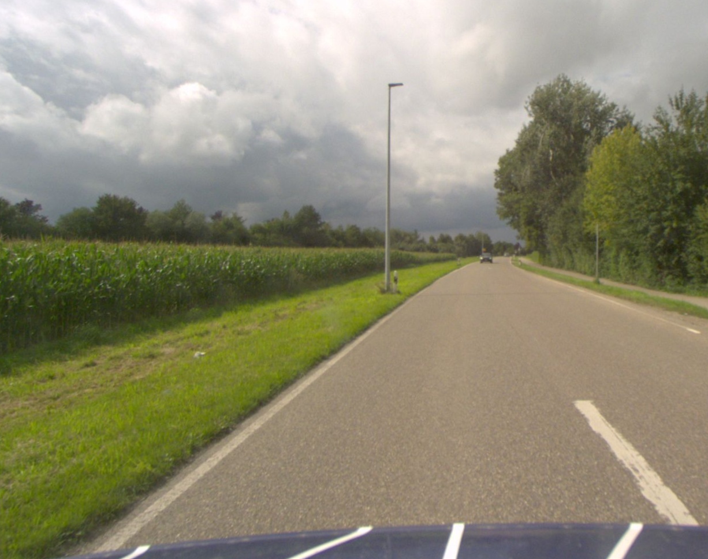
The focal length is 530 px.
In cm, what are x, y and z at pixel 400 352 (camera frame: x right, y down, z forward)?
(92, 126, 924)

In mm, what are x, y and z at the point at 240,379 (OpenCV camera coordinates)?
(-1417, 1346, 7700)

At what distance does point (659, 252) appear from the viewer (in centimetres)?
2367

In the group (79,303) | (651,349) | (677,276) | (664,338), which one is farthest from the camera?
(677,276)

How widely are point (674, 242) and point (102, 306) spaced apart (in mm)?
23192

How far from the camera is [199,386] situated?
7.56 metres

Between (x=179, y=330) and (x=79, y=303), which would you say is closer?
(x=79, y=303)

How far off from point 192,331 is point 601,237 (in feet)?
106

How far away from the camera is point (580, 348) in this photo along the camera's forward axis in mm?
8293

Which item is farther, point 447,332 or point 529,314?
point 529,314

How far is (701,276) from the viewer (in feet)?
70.2

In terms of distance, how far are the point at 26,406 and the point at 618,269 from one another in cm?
3343

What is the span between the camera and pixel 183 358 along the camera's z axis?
1023 centimetres

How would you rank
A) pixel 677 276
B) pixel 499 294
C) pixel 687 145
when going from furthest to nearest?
pixel 677 276 > pixel 687 145 > pixel 499 294

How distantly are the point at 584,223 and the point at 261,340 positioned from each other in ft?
113

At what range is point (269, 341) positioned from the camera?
11.2 meters

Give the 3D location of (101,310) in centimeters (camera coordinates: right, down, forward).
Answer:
(-551, 68, 1358)

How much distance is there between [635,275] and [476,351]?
25.8m

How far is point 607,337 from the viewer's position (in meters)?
9.09

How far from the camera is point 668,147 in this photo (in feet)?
72.5

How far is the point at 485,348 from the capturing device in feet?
28.6

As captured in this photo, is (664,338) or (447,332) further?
(447,332)

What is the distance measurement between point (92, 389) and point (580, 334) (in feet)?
26.5
